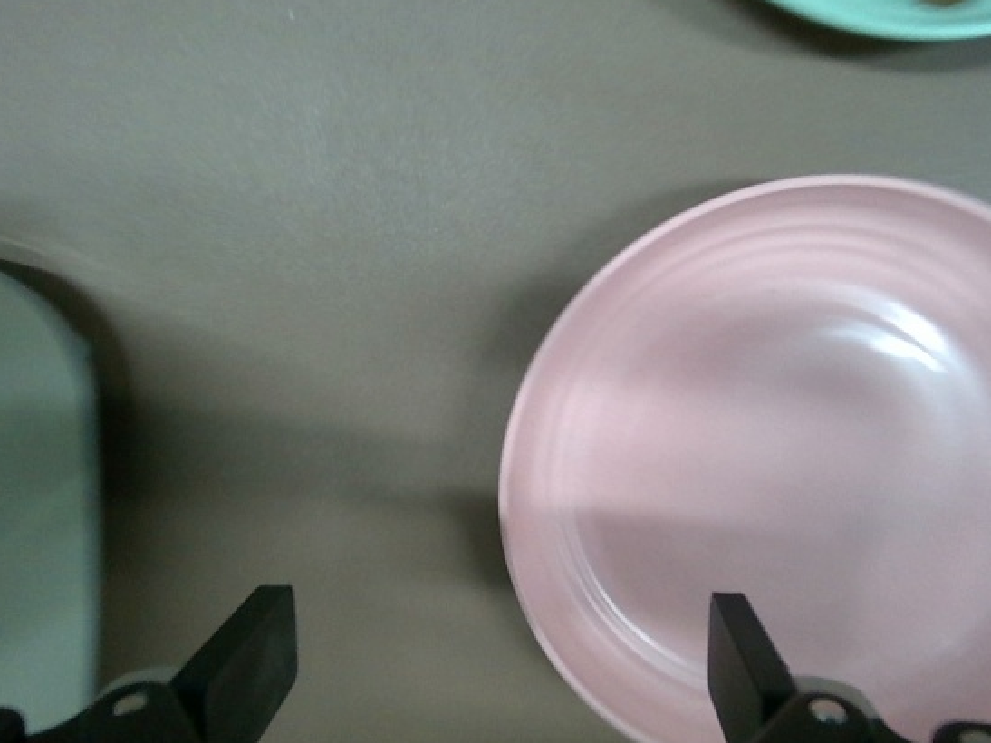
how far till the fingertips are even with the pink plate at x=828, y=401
Still 7.8 centimeters.

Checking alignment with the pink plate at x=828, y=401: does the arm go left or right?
The answer is right.

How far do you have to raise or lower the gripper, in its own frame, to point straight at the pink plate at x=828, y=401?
Move the gripper 4.3 centimeters up.

